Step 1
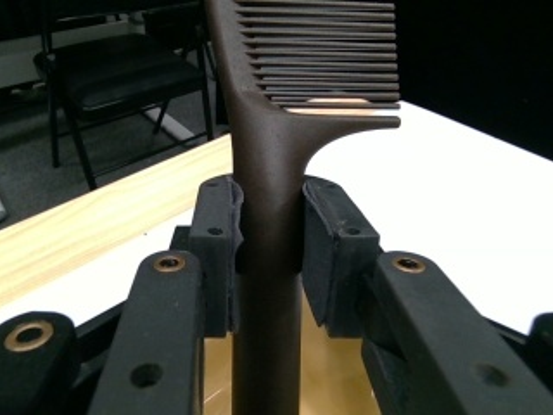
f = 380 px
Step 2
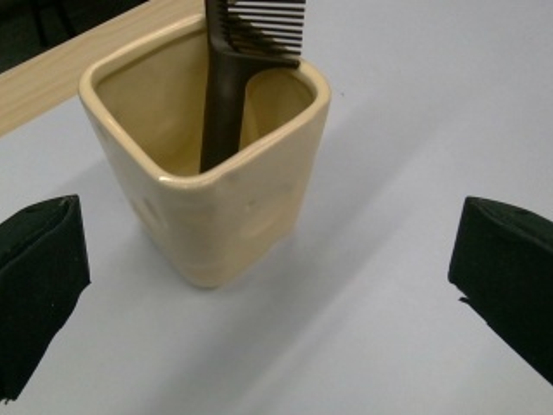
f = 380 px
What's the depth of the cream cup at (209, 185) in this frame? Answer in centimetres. 12.4 cm
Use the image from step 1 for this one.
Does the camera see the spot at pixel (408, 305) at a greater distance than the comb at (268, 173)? nope
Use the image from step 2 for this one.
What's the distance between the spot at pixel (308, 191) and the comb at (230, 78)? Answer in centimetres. 10.8 cm
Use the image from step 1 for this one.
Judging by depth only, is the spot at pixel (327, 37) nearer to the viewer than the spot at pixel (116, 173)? yep
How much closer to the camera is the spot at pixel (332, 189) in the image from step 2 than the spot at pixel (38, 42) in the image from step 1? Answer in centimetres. 102.4 cm
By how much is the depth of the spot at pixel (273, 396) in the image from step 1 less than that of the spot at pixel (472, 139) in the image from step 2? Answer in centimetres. 18.6 cm
